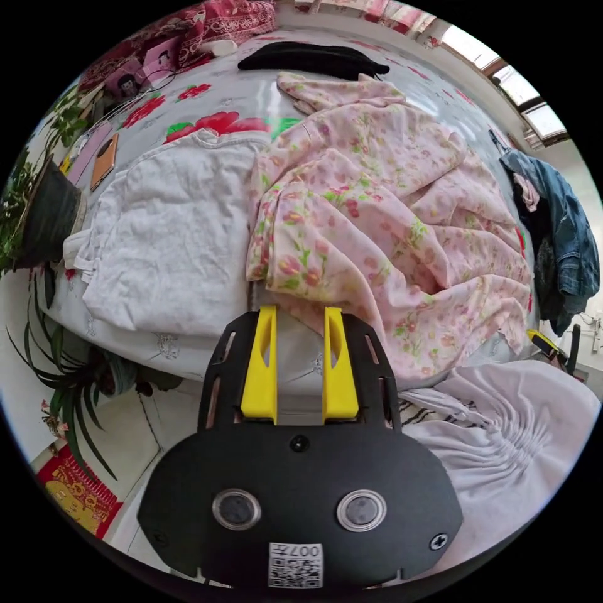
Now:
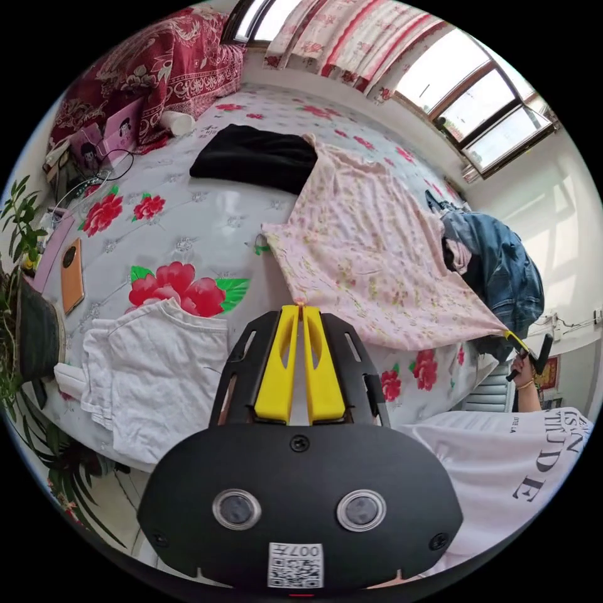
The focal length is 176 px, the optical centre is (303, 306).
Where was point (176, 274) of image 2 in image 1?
[217, 119]
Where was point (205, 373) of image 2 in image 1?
[229, 181]
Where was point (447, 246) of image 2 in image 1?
[515, 180]
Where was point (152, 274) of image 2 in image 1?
[191, 125]
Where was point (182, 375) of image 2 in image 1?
[199, 197]
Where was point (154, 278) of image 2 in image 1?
[193, 126]
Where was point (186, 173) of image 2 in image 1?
[234, 68]
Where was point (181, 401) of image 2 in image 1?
[187, 227]
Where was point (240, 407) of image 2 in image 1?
on the gripper
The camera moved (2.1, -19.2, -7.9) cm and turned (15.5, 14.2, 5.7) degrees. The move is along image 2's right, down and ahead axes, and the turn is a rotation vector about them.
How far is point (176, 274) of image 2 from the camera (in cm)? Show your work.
Same point in image 1: (217, 119)
Lens distortion: too large to triangulate
Estimated depth: about 28.8 cm
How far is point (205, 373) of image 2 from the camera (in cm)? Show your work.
Same point in image 1: (229, 181)
Lens distortion: too large to triangulate
Estimated depth: about 24.5 cm
